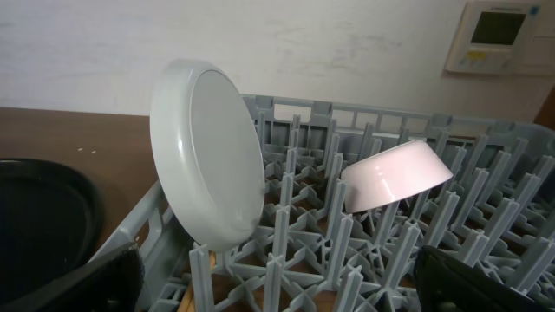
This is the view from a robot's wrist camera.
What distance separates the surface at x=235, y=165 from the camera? 26.2 cm
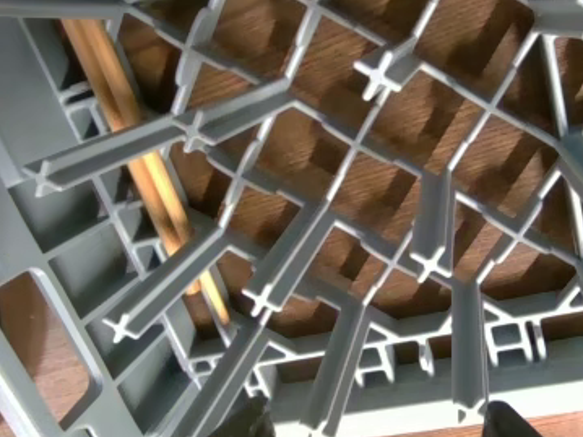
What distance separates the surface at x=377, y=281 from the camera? 22.9 cm
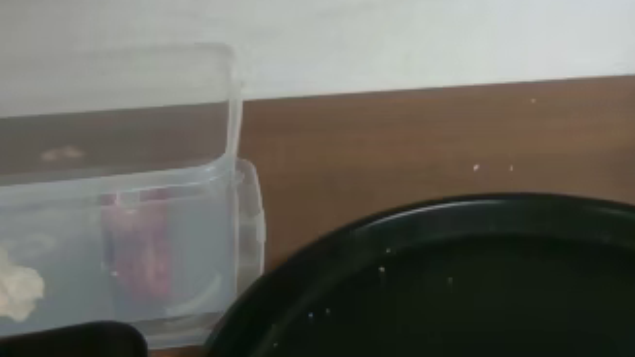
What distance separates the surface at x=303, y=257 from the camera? 37.0 cm
